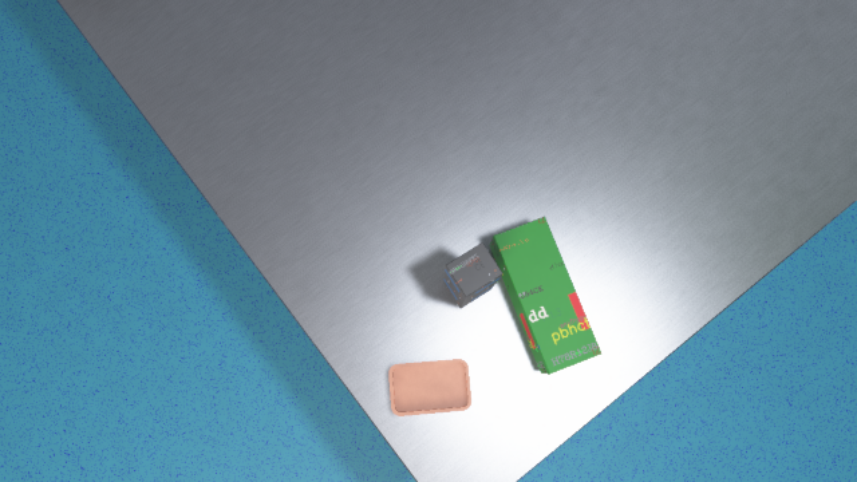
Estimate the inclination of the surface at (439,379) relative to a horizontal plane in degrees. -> 0
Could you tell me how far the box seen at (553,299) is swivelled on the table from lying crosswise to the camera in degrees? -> 69
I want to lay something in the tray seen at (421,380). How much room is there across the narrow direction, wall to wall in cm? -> 5.4
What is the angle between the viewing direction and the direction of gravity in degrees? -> 10
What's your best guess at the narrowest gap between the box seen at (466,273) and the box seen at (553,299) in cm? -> 1.9
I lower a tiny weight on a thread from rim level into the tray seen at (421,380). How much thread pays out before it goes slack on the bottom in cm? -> 0.8
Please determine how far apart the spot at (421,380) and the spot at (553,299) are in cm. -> 19.4
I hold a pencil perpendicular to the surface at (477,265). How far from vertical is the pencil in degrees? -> 0
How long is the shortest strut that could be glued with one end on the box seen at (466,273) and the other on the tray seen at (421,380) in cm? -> 6.1
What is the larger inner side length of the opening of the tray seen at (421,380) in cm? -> 9.0
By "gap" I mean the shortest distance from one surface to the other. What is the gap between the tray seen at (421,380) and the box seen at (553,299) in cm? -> 8.1
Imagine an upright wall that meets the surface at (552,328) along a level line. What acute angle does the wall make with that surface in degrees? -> 90
